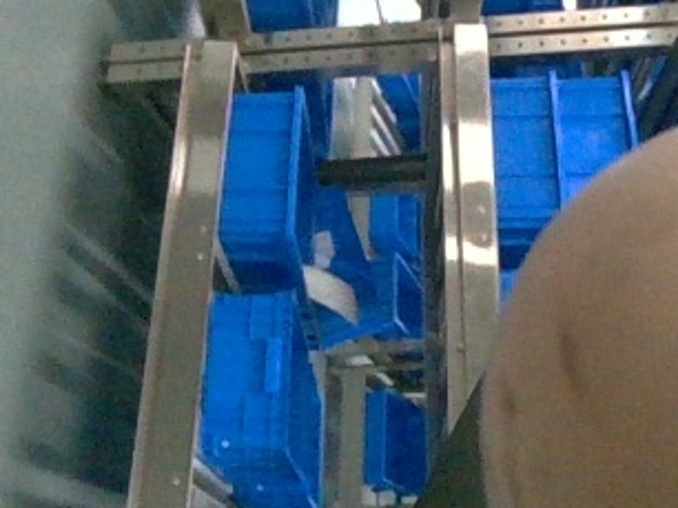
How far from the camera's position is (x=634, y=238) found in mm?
70

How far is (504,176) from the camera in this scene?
1700mm

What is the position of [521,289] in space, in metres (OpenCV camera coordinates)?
(0.017, 0.003, 0.083)

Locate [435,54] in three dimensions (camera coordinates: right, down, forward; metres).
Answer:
(0.208, -0.430, 1.894)

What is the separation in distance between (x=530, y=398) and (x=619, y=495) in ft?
0.040

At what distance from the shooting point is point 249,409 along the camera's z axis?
5.550 feet

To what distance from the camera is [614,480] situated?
0.216 ft

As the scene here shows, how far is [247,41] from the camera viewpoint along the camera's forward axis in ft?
6.538

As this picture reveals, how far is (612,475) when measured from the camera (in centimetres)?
6.6

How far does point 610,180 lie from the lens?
0.079m

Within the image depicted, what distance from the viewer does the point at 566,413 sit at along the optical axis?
71 millimetres

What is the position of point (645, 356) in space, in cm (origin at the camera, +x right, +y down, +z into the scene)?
(2.3, 0.8, 6.6)

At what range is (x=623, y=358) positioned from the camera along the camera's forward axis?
0.220 ft
